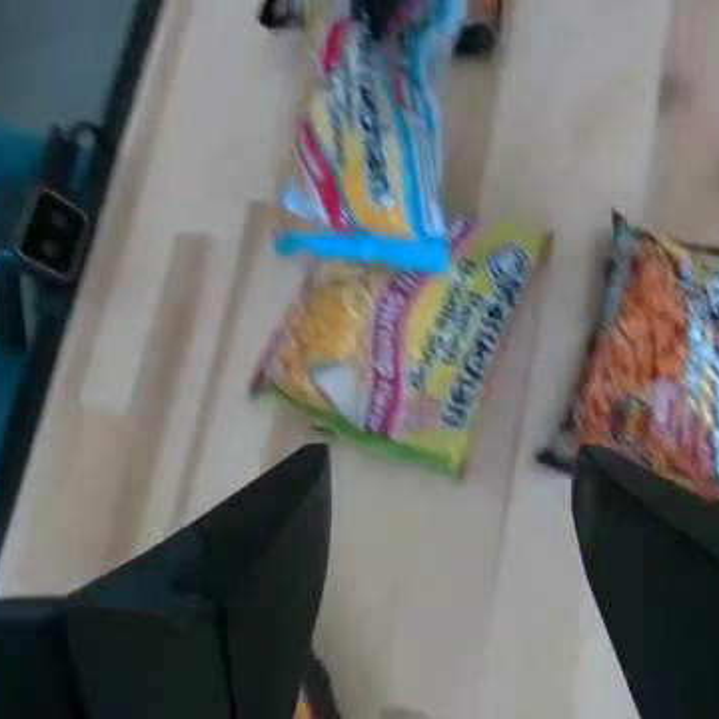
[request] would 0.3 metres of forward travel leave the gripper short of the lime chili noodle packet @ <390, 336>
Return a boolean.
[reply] False
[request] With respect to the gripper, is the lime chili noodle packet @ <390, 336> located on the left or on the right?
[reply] Left.
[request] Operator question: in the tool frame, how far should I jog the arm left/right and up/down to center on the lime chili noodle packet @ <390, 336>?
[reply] Left 0.015 metres, down 0.041 metres.
